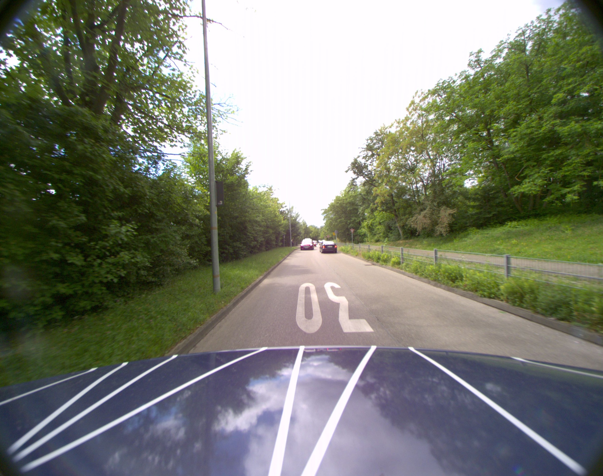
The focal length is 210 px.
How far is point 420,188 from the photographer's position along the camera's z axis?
24545 mm

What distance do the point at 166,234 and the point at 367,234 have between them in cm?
3801

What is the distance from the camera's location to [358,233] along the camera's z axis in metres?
41.1

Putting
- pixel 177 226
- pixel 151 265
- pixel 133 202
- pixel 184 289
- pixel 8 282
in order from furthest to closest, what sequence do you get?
pixel 177 226 → pixel 184 289 → pixel 151 265 → pixel 133 202 → pixel 8 282

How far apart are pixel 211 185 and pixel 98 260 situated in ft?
8.95

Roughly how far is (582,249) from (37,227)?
696 inches

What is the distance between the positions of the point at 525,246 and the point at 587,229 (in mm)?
2935

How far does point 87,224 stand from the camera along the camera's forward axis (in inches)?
146

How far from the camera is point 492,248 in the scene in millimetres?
13246

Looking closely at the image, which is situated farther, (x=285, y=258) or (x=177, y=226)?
(x=285, y=258)

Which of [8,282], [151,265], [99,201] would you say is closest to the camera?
[8,282]

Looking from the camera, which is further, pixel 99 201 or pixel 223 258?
pixel 223 258

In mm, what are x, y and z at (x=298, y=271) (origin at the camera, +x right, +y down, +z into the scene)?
(-238, 1611, 10826)

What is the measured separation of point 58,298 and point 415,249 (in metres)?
22.8

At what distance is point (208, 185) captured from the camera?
17.2 feet

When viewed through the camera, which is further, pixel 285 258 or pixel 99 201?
pixel 285 258

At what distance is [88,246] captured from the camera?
3706mm

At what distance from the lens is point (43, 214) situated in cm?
306

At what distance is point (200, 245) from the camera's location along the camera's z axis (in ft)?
31.6

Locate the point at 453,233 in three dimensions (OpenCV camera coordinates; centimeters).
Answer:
(1550, -74, 2175)

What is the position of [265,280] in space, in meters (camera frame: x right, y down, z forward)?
(-1.52, 1.63, 8.59)

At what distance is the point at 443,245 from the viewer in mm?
18324

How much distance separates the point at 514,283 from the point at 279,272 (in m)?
8.72
